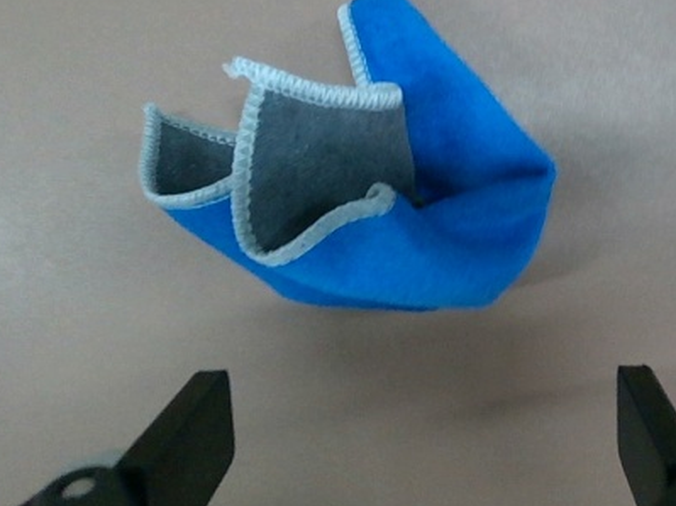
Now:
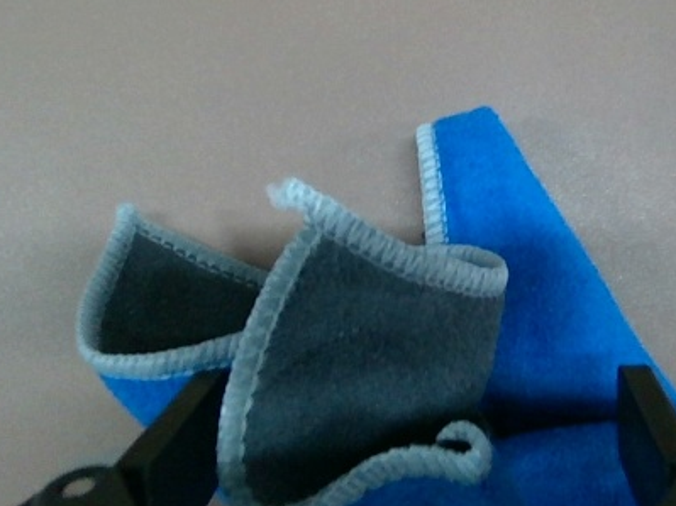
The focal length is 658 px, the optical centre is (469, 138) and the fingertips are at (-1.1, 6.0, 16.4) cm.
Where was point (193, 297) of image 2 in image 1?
[212, 161]
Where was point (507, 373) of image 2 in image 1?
[429, 163]
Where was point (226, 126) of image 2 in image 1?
[207, 38]
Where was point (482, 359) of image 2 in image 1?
[397, 152]
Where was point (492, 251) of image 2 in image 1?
[396, 82]
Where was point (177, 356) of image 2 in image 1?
[205, 185]
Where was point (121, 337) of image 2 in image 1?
[170, 187]
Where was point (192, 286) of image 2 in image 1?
[209, 154]
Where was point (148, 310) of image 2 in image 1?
[184, 171]
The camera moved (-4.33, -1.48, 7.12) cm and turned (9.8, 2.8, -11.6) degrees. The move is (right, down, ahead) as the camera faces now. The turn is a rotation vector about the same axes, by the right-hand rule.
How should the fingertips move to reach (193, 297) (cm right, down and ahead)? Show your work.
In image 1: (212, 161)
Lens distortion: small
Without the rotation = (212, 161) rotated by (-9.8, -2.8, 11.6) degrees = (159, 218)
Parallax in y = 218 - 297 = -79 px
Pixels from centre = 218 - 138 = 80 px
Depth = (focal length * move down - pixels from centre * move ahead) / parallax = (658 * (-1.48) - 80 * 7.12) / (-79) = (-973.84 - 569.6) / (-79) = -1543.44 / (-79) = 19.5 cm
Right of the camera = (x - centre x) * depth / focal length = (193 - 469) * 19.5 / 658 = -8.2 cm
Down from the camera = (y - centre y) * depth / focal length = (297 - 138) * 19.5 / 658 = 4.7 cm
Offset = (right, down, depth) - fingertips = (-8.2, 4.7, 19.5) - (-1.1, 6.0, 16.4) = (-7.1, -1.3, 3.1) cm
Is that point where the fingertips would close? no
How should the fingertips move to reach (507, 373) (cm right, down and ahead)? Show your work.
In image 1: (429, 163)
Lens distortion: small
Without the rotation = (429, 163) rotated by (-9.8, -2.8, 11.6) degrees = (380, 265)
Parallax in x = 380 - 507 = -127 px
Pixels from centre = 380 - 469 = -89 px
Depth = (focal length * move right - pixels from centre * move ahead) / parallax = (658 * (-4.33) - (-89) * 7.12) / (-127) = (-2849.14 - (-633.68)) / (-127) = -2215.46 / (-127) = 17.4 cm
Right of the camera = (x - centre x) * depth / focal length = (507 - 469) * 17.4 / 658 = 1.0 cm
Down from the camera = (y - centre y) * depth / focal length = (373 - 138) * 17.4 / 658 = 6.2 cm
Offset = (right, down, depth) - fingertips = (1.0, 6.2, 17.4) - (-1.1, 6.0, 16.4) = (2.1, 0.2, 1.0) cm
Is that point where the fingertips would close? maybe
